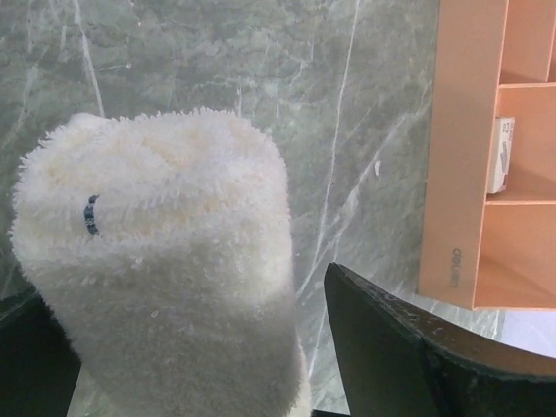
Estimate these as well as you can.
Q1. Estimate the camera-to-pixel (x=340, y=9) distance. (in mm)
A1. ~231 mm

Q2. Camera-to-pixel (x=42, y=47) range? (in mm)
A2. ~123 mm

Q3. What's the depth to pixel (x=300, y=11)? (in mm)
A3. ~208 mm

